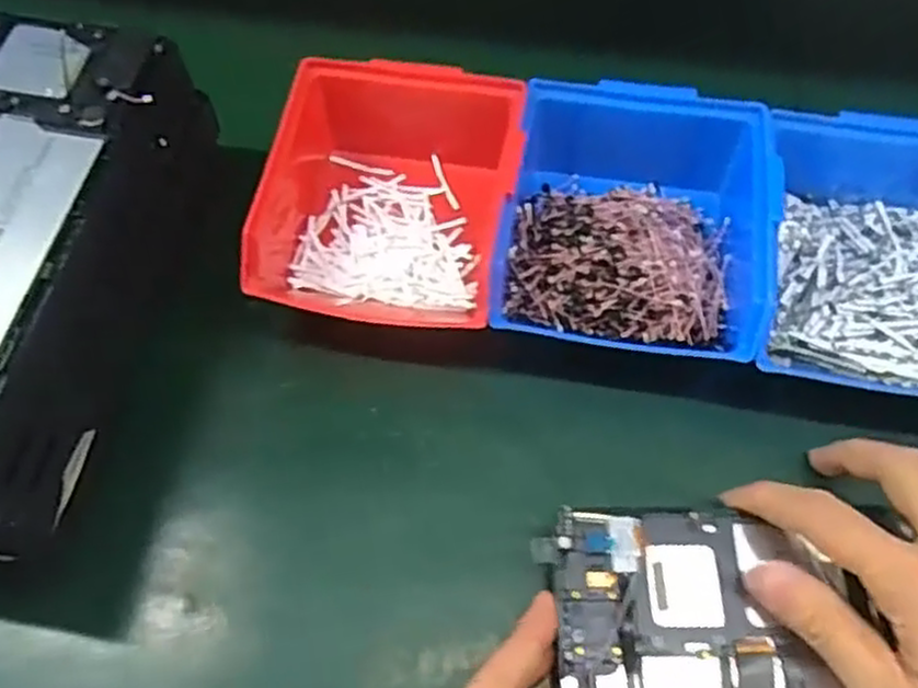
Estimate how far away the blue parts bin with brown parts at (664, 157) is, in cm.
40.8
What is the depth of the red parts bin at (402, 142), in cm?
42.1
